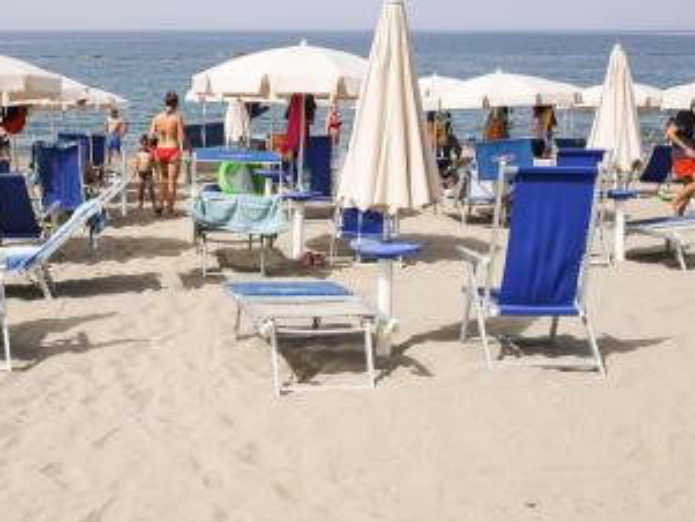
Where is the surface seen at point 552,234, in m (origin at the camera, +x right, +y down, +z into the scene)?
(1.22, -0.16, 5.49)

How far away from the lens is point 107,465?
159 inches

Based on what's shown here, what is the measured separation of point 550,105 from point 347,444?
34.5 feet

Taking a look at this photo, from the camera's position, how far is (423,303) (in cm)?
733

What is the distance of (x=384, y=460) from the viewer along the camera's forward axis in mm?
4252

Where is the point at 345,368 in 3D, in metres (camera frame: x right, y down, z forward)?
(-0.02, 0.66, 5.60)

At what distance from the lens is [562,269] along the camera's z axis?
5.57 metres

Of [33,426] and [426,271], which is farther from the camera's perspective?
[426,271]

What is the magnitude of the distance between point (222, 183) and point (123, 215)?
1.89 metres

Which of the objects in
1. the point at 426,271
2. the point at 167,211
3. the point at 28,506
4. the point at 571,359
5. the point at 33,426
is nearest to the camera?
the point at 28,506

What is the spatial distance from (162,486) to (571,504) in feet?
5.69

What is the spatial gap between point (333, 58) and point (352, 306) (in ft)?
13.1

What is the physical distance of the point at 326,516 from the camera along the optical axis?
3.70m

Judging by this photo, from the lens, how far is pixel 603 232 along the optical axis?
382 inches

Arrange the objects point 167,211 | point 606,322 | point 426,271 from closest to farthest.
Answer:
point 606,322, point 426,271, point 167,211

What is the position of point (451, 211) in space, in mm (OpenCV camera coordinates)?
(1425, -700, 12633)

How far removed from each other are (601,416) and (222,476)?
210 centimetres

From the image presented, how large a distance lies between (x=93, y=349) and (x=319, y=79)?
380 cm

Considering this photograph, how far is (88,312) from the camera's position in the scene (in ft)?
22.1

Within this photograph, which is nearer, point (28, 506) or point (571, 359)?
point (28, 506)

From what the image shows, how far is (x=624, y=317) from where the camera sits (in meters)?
6.99

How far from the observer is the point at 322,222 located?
1141cm

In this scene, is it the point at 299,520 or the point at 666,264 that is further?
the point at 666,264
